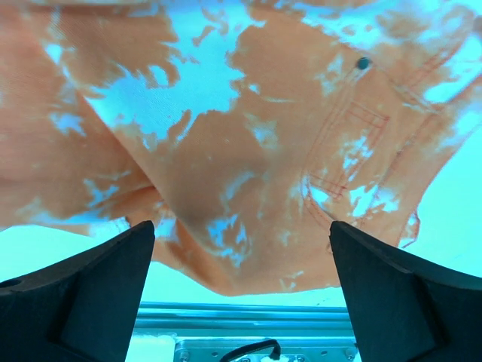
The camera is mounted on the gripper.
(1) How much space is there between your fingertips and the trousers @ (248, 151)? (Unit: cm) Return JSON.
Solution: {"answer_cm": 5.3}
